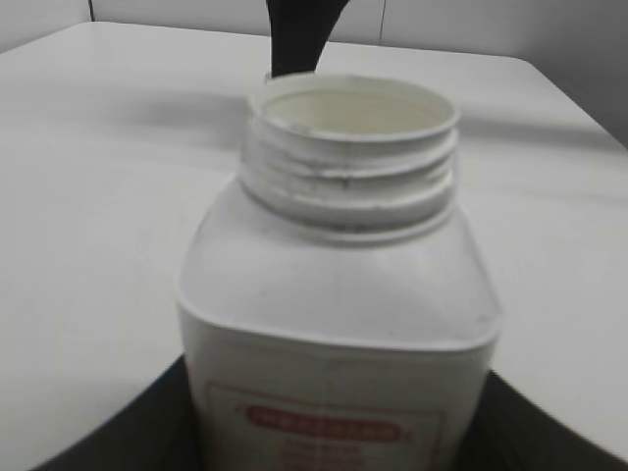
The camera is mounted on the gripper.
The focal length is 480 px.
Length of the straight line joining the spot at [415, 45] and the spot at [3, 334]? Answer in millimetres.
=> 594 millimeters
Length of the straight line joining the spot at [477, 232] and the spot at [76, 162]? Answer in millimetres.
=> 270 millimeters
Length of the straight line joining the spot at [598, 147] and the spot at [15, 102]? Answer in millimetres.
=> 498 millimeters
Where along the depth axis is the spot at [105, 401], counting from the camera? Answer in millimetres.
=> 182 millimeters
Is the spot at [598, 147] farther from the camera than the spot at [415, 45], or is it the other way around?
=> The spot at [415, 45]
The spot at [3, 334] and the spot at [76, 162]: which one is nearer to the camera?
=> The spot at [3, 334]
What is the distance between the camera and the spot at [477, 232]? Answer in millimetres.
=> 293 millimeters
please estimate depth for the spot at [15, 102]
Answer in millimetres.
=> 409 millimeters
